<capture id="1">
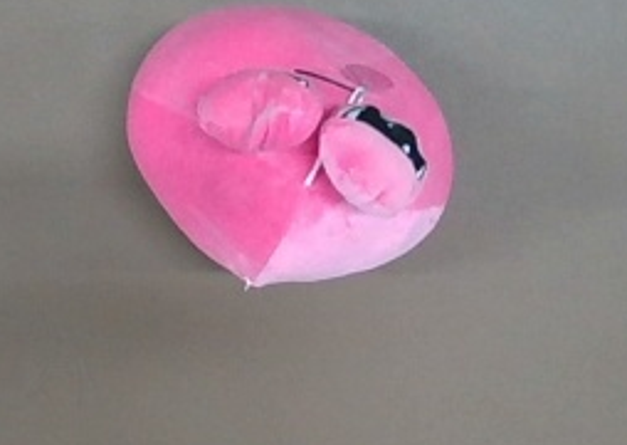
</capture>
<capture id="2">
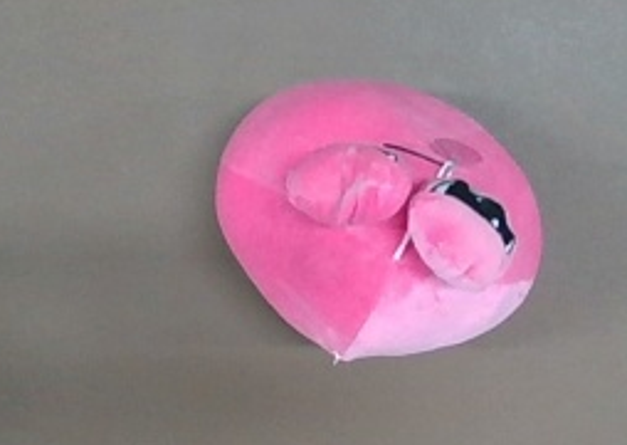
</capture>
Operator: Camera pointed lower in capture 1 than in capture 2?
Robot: yes
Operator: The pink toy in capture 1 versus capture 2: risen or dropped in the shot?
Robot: risen
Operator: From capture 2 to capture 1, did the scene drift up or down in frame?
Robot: up
